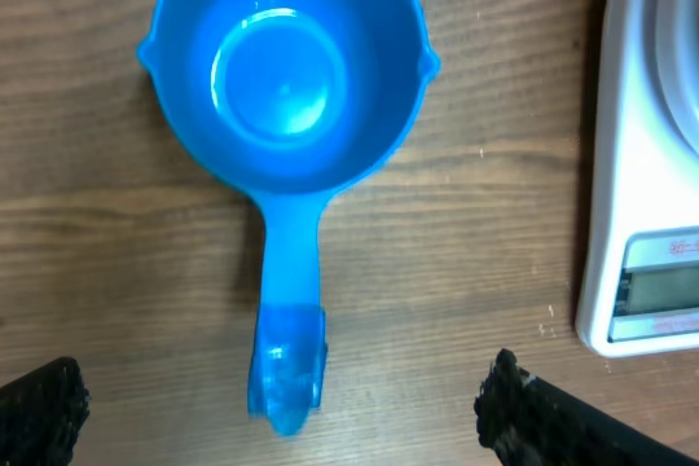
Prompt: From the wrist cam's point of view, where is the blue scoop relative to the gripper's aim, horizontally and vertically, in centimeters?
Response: 0.1 centimeters to the right; 5.4 centimeters up

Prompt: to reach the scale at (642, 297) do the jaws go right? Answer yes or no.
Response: yes

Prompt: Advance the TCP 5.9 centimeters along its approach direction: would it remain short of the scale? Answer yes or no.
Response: yes

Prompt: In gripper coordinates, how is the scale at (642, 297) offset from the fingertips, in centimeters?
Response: 16.2 centimeters to the right; 3.8 centimeters down; 8.9 centimeters forward

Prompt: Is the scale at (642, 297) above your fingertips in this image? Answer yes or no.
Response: yes

